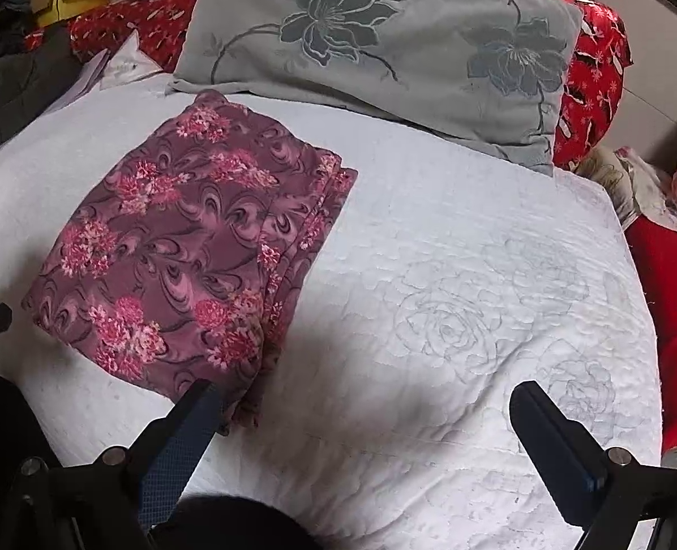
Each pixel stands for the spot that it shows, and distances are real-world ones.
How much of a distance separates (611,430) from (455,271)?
19.2 cm

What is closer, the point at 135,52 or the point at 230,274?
the point at 230,274

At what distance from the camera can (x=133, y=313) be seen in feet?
0.62

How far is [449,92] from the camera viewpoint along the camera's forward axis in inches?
15.84

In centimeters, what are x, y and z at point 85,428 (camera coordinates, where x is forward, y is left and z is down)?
(18.0, 18.2, 10.6)

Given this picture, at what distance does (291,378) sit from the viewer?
0.704 feet

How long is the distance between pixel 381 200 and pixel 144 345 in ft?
0.81

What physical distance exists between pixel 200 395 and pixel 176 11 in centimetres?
80.8

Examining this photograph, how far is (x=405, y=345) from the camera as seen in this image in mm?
236

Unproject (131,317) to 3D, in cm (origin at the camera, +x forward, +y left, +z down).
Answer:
(18.9, 13.0, 2.6)

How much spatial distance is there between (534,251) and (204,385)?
31.6cm

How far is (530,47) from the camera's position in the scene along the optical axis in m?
0.34

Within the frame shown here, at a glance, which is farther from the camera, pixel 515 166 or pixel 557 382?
pixel 515 166

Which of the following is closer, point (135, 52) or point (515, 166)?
point (515, 166)

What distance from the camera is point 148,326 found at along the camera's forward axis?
188 mm

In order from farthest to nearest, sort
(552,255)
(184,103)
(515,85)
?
(184,103), (515,85), (552,255)

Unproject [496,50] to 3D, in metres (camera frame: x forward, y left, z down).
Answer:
(0.355, -0.202, -0.300)

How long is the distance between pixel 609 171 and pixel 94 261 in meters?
0.87

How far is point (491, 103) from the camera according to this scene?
1.292 ft

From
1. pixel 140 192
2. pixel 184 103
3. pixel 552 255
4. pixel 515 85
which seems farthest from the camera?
pixel 184 103

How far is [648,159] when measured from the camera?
0.62 meters

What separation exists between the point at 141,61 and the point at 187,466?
2.777ft

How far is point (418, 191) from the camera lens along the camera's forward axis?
1.142 ft
